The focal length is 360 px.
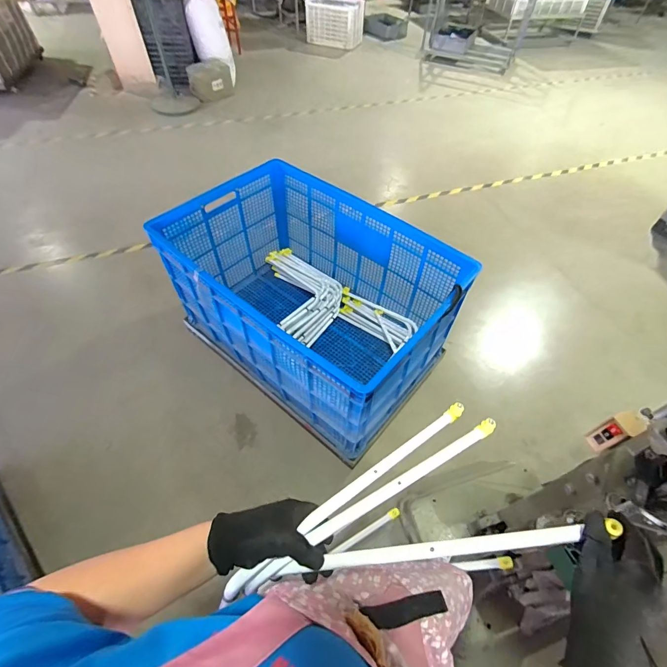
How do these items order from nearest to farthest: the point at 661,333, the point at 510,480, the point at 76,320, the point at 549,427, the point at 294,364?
1. the point at 294,364
2. the point at 510,480
3. the point at 549,427
4. the point at 661,333
5. the point at 76,320

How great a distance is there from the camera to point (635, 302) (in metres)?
1.927

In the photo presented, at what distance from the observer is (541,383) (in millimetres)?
1693

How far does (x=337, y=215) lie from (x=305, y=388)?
856mm

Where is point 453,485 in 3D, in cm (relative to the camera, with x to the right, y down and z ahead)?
(48.4, 60.8, 143.3)

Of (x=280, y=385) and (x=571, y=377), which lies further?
(x=571, y=377)

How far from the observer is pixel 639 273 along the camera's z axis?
2.073 meters

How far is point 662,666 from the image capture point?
1.203 metres

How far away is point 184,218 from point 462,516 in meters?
1.547

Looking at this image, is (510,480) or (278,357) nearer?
(278,357)

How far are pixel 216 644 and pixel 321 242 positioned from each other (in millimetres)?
1784

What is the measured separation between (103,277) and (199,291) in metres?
1.430

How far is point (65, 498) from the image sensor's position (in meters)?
1.477

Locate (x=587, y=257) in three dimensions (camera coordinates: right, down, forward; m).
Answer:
(1.704, -0.514, 2.390)

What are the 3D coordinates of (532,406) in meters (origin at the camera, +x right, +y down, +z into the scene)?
(0.936, 0.340, 1.668)

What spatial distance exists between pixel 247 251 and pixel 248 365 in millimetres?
648

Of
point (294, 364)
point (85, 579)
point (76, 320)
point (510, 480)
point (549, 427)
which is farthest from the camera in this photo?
point (76, 320)

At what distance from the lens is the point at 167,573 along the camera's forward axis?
364 mm

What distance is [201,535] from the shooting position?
39.8 cm

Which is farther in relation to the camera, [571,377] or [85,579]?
[571,377]

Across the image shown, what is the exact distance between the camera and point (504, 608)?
3.723ft

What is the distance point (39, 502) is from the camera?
1.454 m

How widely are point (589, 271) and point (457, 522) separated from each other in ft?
6.335
